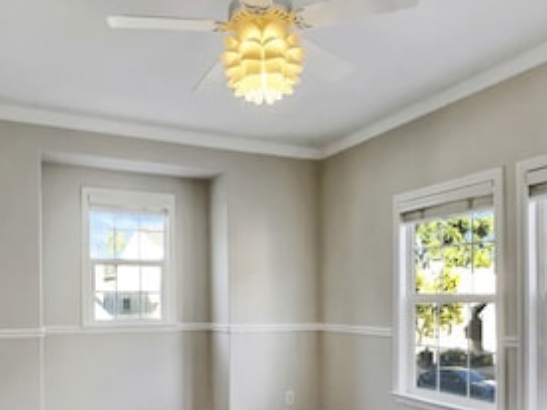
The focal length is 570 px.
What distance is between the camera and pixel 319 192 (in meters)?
5.17

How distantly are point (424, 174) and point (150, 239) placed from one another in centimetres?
237

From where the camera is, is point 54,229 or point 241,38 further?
point 54,229

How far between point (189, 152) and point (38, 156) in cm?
117

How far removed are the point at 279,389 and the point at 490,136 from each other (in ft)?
8.74

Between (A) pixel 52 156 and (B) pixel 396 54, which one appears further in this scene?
(A) pixel 52 156

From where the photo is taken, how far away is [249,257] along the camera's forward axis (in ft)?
15.8

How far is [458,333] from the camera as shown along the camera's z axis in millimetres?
3745

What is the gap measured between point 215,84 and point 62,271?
6.97 ft

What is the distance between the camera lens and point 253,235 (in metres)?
4.85

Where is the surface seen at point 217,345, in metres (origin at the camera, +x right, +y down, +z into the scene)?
(-0.50, 1.24, 4.87)

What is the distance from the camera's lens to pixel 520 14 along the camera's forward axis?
2.84 m

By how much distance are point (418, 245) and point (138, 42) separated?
2.36 m

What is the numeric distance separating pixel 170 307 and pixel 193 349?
17.1 inches

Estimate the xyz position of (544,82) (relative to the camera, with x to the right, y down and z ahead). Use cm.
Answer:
(143, -63, 320)

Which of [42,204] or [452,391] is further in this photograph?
[42,204]

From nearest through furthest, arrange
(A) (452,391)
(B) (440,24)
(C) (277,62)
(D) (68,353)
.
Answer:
1. (C) (277,62)
2. (B) (440,24)
3. (A) (452,391)
4. (D) (68,353)

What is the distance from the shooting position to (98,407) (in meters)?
4.51

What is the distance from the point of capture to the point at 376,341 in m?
4.33

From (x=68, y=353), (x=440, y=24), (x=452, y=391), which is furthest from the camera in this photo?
(x=68, y=353)

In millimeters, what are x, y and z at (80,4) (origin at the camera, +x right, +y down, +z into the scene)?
(-883, -892, 2637)

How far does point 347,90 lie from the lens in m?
3.78
